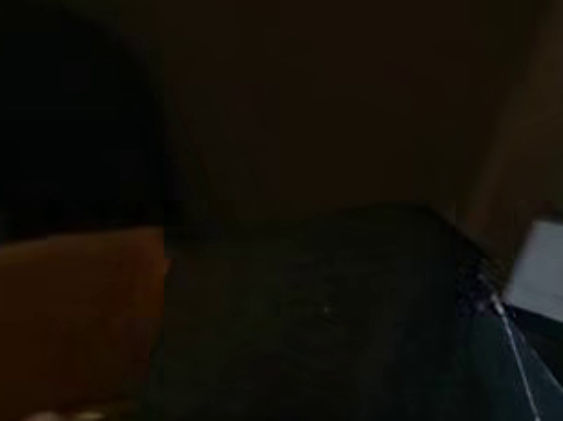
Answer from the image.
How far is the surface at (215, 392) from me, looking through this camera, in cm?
7.1 centimetres
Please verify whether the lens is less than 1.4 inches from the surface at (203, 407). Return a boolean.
false
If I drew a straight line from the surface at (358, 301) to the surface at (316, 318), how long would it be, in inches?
0.2 inches
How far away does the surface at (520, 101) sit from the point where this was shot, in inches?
26.0 inches
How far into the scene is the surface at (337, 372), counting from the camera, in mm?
70 millimetres
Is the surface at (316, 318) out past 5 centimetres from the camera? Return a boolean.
true
